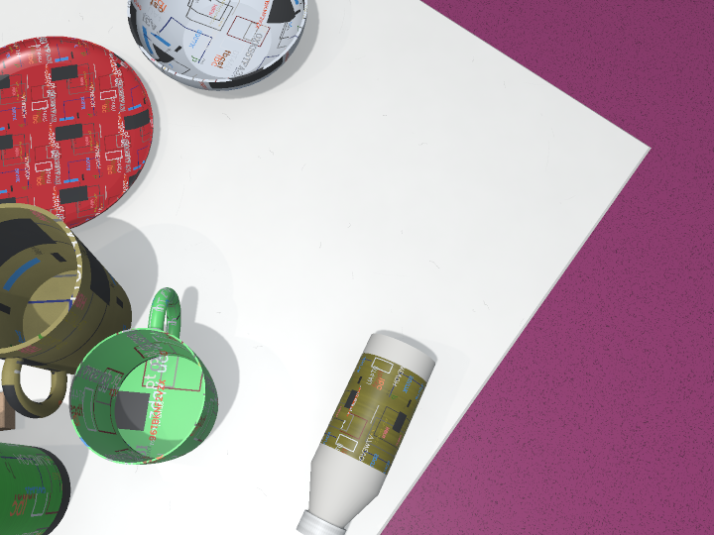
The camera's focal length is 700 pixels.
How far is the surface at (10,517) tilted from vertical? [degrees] Approximately 0°
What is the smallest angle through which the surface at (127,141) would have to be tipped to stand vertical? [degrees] Approximately 90°
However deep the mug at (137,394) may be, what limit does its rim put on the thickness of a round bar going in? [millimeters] Approximately 80 mm
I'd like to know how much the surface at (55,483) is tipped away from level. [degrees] Approximately 90°
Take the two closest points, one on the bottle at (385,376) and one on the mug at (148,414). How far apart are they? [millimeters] Approximately 72 mm
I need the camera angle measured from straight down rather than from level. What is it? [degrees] Approximately 17°
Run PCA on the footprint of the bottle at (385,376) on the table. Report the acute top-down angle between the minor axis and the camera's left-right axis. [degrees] Approximately 22°
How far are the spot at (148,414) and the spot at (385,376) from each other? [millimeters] Approximately 171 mm
